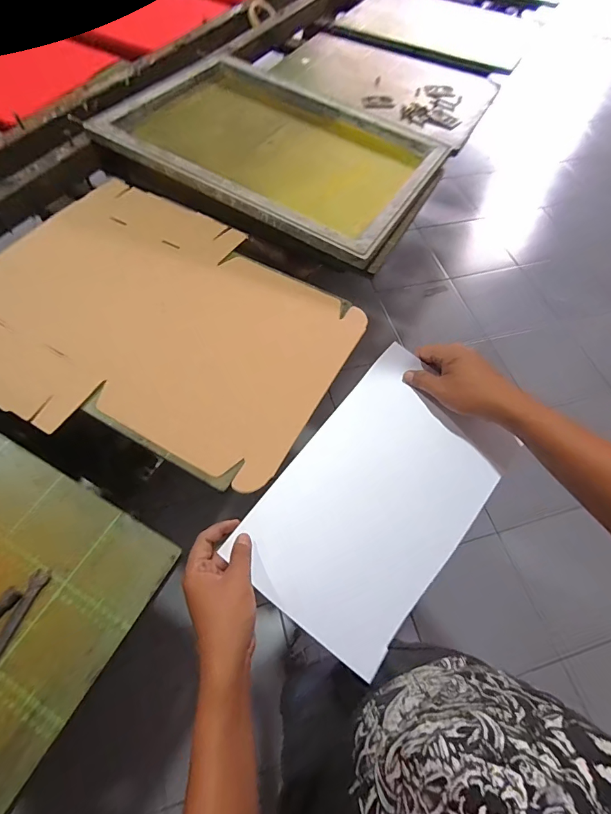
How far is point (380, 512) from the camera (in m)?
0.450
